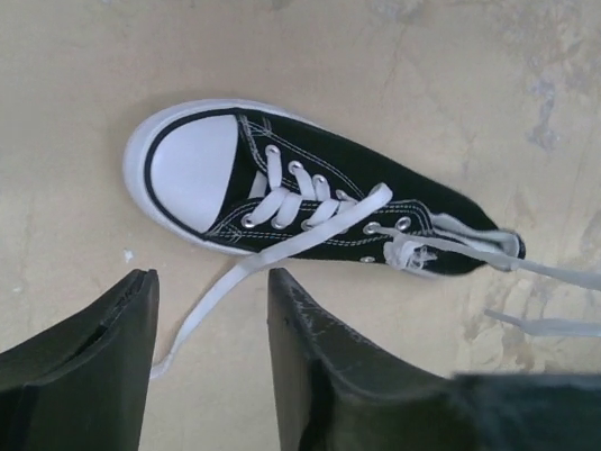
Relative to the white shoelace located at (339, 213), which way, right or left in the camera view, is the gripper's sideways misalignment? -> left
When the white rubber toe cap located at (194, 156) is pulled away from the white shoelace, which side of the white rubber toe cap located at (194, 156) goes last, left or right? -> right
